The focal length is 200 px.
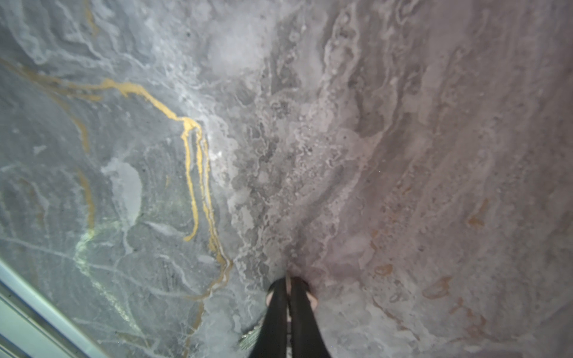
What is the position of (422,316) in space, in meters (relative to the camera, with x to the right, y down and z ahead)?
(0.075, 0.075, 0.113)

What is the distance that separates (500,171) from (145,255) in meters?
0.158

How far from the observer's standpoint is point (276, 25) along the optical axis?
6.3cm

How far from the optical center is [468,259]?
0.099 meters

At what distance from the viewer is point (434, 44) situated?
6.6 cm

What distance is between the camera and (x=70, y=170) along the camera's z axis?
77mm

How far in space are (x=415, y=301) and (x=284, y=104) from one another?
11.8 cm

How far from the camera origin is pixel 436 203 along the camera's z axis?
0.287ft

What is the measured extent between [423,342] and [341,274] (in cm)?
7.6

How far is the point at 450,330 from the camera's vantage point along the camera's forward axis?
0.387 ft

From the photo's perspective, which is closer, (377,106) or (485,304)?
(377,106)

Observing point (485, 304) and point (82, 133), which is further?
point (485, 304)

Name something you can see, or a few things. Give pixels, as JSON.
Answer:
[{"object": "ridged silver key", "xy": [249, 339]}, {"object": "thin black-edged tag", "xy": [289, 286]}]

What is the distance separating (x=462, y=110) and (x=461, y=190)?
3.2 centimetres

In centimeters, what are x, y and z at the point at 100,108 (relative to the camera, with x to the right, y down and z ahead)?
(-6.5, -2.1, 7.0)

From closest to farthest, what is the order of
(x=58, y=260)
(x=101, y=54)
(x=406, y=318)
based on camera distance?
(x=101, y=54) → (x=58, y=260) → (x=406, y=318)

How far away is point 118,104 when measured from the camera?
7.0cm

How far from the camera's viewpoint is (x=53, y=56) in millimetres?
64
